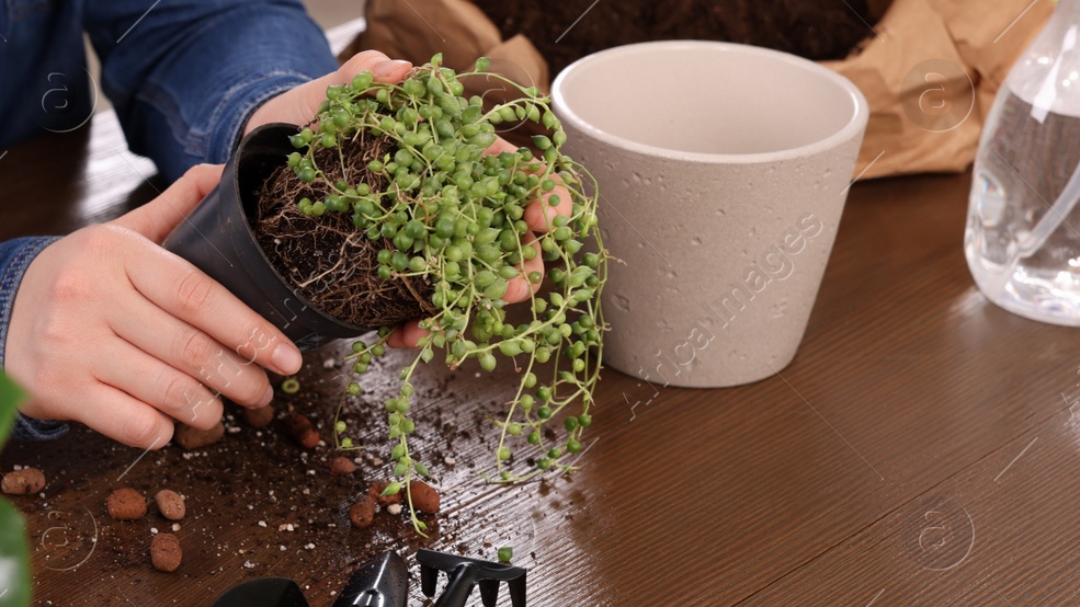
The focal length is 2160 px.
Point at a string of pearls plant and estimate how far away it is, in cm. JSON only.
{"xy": [469, 251], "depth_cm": 85.3}
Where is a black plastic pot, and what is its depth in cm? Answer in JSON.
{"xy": [243, 250], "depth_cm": 87.4}
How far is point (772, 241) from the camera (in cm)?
95.5
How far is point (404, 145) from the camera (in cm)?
84.9
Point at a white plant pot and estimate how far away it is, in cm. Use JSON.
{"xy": [712, 198], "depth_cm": 94.3}
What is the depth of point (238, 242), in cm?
87.4
